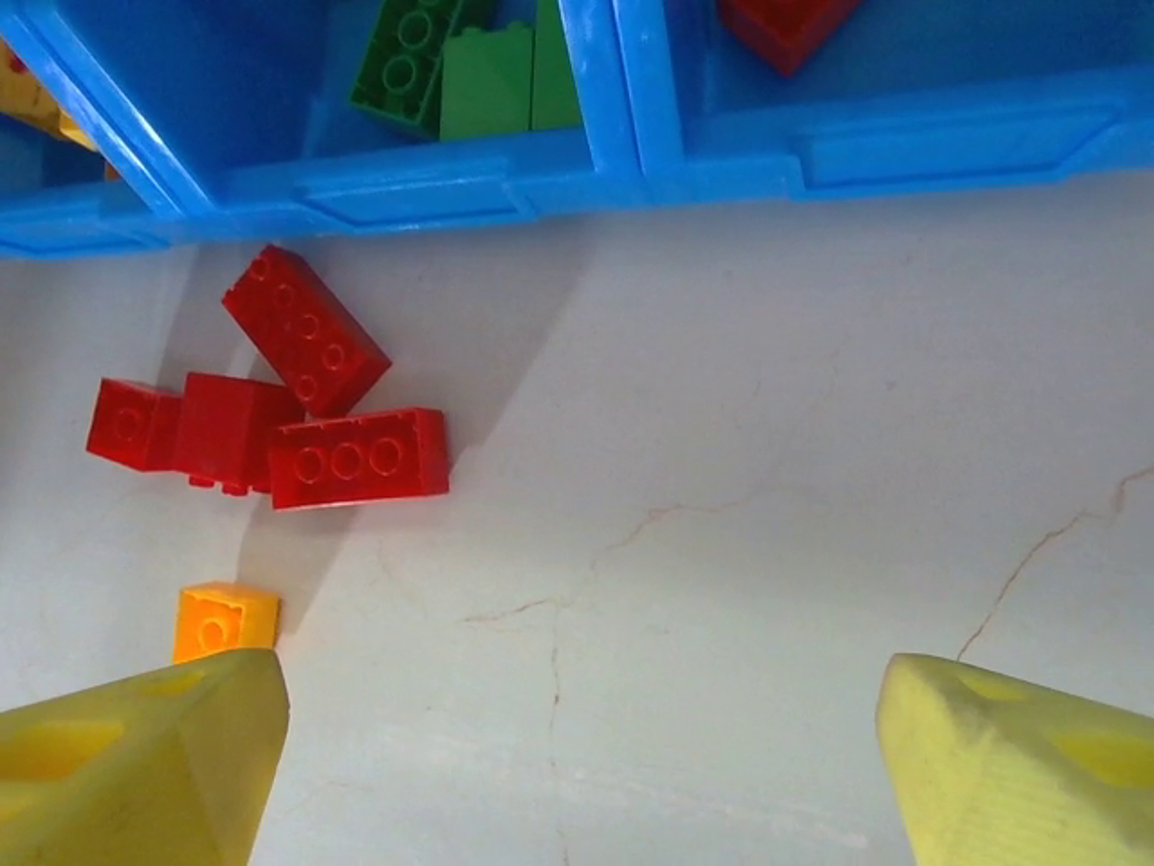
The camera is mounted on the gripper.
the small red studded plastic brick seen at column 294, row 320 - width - 1.4 inches
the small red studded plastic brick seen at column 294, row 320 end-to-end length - 2.5 inches
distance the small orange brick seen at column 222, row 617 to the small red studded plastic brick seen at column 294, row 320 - 4.6 inches
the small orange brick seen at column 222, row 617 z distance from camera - 10.7 inches
